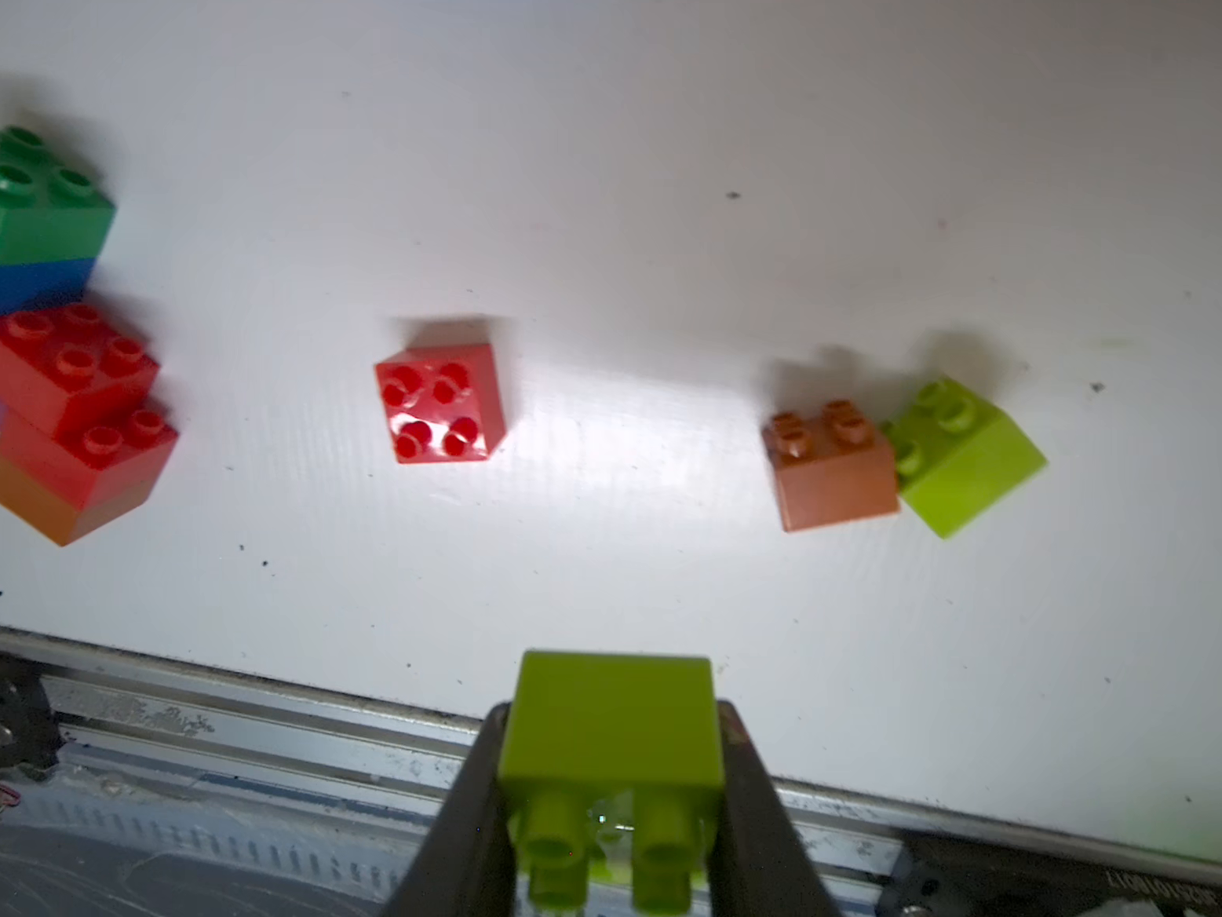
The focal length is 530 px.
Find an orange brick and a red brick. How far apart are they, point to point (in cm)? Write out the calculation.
Orange brick: pixel (832, 467), depth ≈ 14.3 cm
Red brick: pixel (439, 403), depth ≈ 16.1 cm
Offset in the image plane ≈ 11.4 cm
Depth offset = 16.1 - 14.3 = 1.8 cm
Distance = sqrt(offset in the image plane^2 + depth offset^2) = sqrt(11.4^2 + 1.8^2) = 11.5 cm
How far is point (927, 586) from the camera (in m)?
0.188
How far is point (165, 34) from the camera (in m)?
0.152
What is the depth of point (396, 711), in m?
0.232
